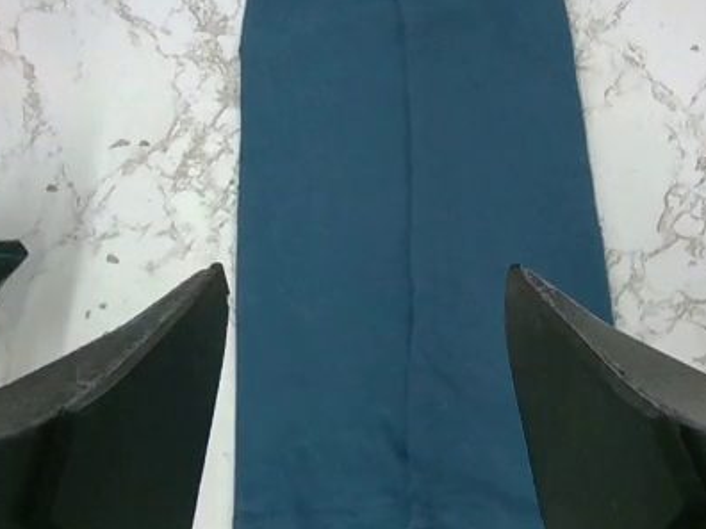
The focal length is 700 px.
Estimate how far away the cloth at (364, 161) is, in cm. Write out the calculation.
Physical size ≈ 23.2 cm
Endpoints: (241, 164), (585, 156)
Apparent size = √((585 − 241)² + (164 − 156)²) = 344 px
Distance from the camera = focal length × physical size / apparent size = 700 × 23.2 / 344 = 47.2 cm
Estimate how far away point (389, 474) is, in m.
0.39
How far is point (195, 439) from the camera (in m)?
0.12
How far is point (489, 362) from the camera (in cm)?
40.1
